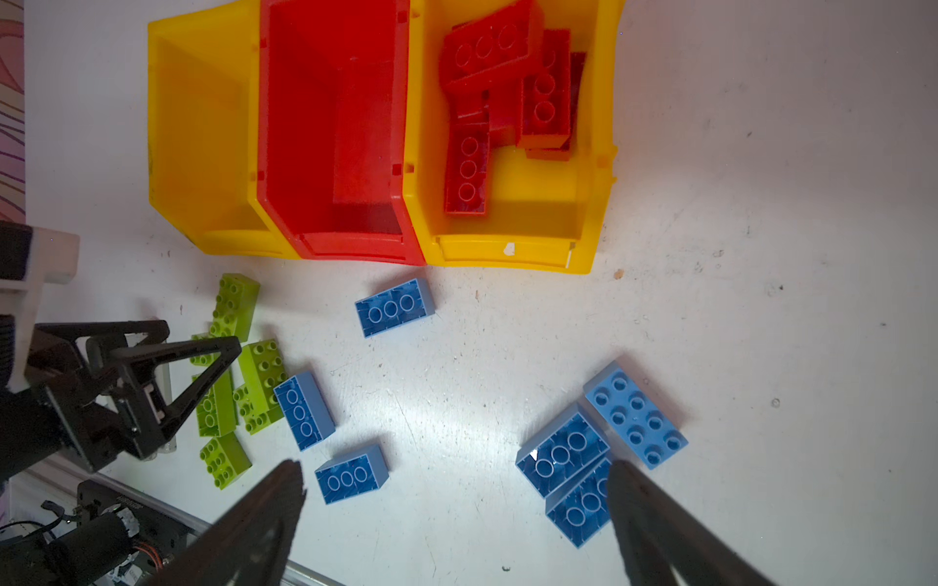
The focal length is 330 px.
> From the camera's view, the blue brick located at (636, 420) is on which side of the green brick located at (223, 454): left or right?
Right.
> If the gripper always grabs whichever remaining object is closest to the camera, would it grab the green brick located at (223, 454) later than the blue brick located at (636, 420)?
Yes.
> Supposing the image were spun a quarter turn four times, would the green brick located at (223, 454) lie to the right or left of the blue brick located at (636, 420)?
Left.
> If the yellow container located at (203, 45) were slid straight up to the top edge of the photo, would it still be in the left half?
Yes.
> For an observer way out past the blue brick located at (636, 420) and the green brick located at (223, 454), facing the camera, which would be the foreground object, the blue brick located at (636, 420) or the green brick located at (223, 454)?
The green brick.
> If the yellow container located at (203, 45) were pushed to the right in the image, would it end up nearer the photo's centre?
Yes.
